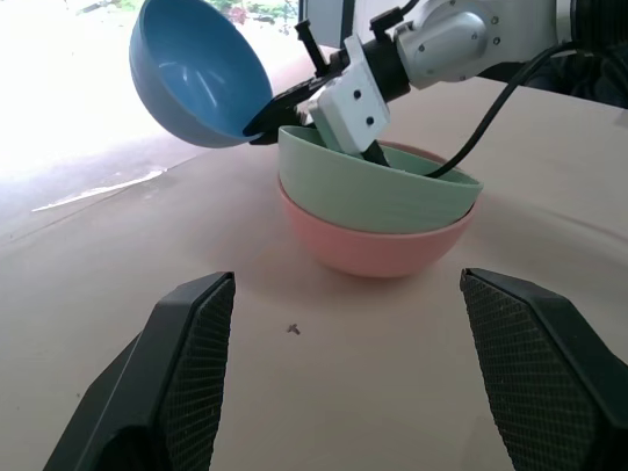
Q: Check which of the salmon-pink plastic bowl and point (213, 162) is farther from the camera.
A: Point (213, 162)
Q: is the camera less than 0.5 m away from point (339, 67)
Reply YES or NO.
A: YES
